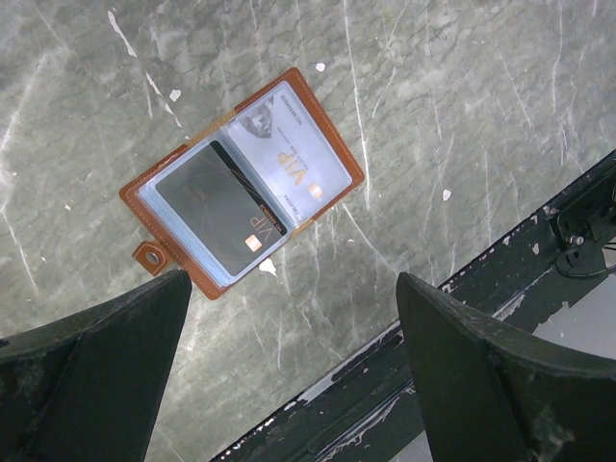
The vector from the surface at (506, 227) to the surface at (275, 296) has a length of 0.242 metres.
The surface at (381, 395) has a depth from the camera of 0.350 metres.
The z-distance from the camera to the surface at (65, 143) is 0.246 metres.
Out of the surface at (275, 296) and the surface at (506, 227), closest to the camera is the surface at (275, 296).
